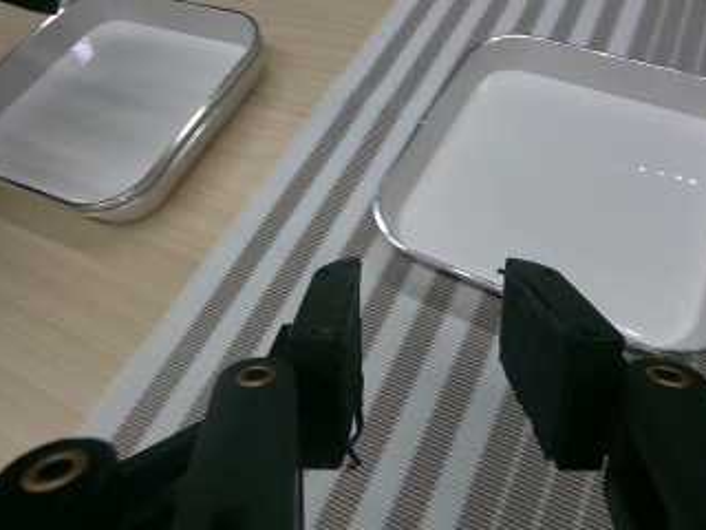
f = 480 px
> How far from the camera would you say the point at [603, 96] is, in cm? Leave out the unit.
25.1
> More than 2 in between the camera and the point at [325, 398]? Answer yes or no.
Yes.
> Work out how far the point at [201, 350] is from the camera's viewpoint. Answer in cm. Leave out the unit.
21.5
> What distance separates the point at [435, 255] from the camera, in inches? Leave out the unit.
8.6
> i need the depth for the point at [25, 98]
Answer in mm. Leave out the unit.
316
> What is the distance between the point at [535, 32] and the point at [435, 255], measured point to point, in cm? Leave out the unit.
16.9
